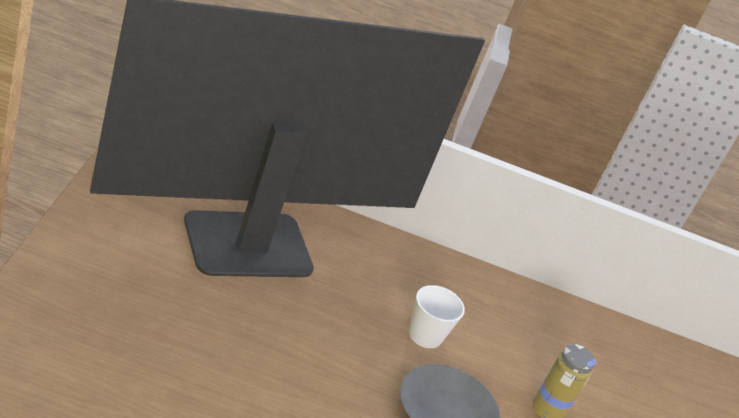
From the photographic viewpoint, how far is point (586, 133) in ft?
12.056

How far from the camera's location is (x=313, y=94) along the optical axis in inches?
71.65

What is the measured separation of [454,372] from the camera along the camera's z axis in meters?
1.878

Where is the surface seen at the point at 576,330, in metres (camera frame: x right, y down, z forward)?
(0.397, 0.233, 2.107)

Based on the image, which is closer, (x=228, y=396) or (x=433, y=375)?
(x=228, y=396)

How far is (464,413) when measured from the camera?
183.3 cm

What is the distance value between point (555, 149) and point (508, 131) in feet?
0.564

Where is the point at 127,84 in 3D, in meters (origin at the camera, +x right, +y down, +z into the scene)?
(-0.374, -0.194, 1.699)

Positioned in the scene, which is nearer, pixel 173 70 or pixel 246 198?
pixel 173 70

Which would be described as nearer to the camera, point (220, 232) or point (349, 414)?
point (349, 414)

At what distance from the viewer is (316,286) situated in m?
1.975

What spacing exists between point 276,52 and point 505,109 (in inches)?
80.08

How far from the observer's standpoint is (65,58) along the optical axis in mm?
3489

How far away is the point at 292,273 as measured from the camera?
1969 millimetres

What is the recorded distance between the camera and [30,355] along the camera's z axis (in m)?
1.654

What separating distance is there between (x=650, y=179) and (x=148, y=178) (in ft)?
6.539

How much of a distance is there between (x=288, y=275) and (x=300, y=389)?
0.266m

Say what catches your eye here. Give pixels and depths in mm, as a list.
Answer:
- cup (437, 307): 1966 mm
- monitor (273, 121): 1832 mm
